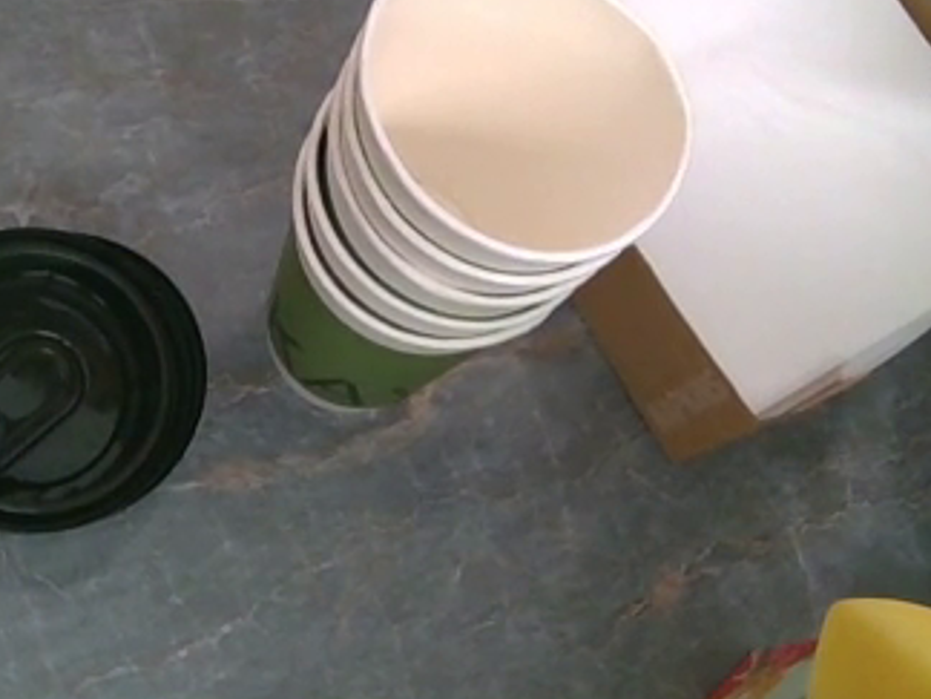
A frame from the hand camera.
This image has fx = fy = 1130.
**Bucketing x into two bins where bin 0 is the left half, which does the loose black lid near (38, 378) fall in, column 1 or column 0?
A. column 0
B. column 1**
A.

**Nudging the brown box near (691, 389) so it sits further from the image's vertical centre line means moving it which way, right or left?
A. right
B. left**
A.

